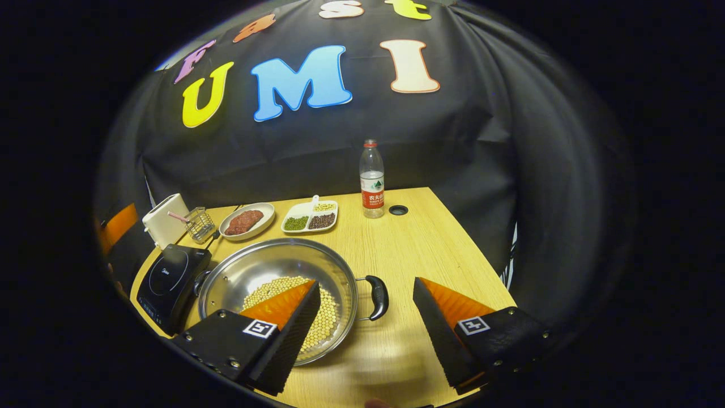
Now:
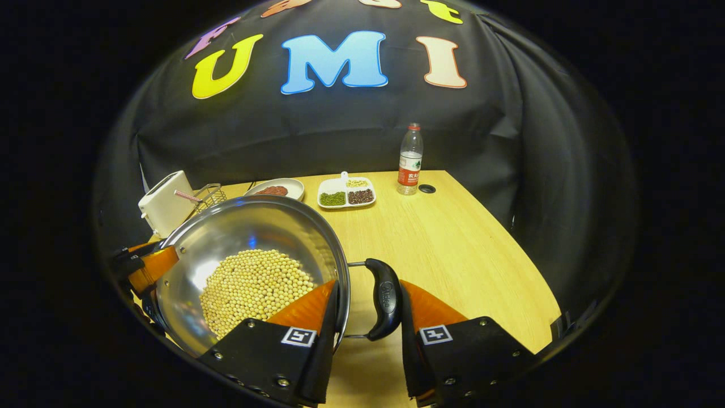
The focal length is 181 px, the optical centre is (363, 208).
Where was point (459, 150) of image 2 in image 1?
[442, 162]
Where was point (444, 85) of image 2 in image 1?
[413, 91]
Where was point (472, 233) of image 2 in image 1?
[435, 262]
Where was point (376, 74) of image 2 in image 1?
[340, 91]
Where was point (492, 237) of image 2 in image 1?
[463, 267]
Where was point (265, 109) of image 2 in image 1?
[243, 137]
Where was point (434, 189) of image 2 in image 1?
[406, 210]
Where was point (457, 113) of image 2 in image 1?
[433, 121]
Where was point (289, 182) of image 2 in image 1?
[264, 206]
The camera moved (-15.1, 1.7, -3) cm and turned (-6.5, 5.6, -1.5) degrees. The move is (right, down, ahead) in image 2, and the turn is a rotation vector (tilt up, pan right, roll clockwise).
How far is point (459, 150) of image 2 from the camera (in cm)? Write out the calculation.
In image 1: (442, 162)
Lens distortion: too large to triangulate
Depth ≈ 61.5 cm
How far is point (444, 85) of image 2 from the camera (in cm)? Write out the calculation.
In image 1: (413, 91)
Lens distortion: too large to triangulate
Depth ≈ 45.7 cm
